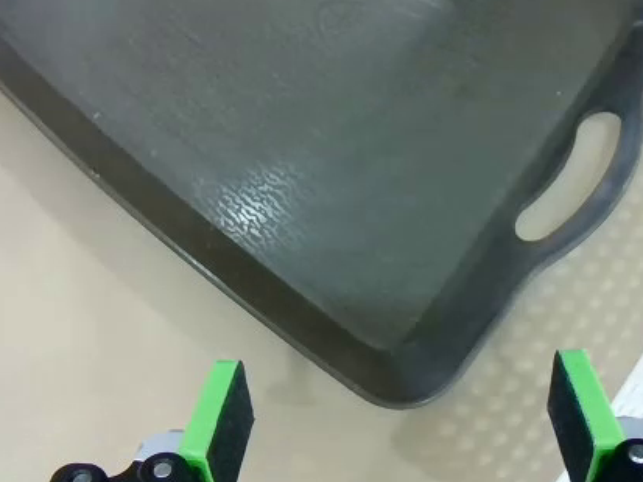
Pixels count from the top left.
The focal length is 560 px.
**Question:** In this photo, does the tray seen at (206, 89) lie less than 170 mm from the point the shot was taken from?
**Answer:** no

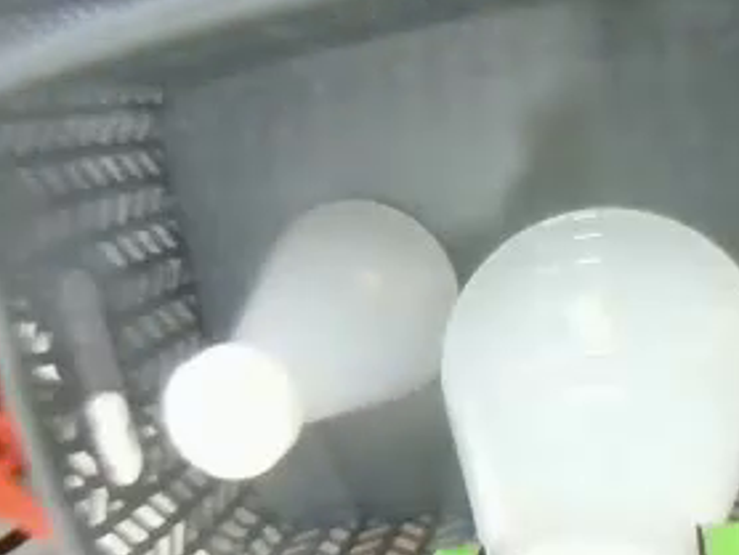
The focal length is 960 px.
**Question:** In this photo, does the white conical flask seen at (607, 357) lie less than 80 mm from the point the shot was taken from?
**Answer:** no

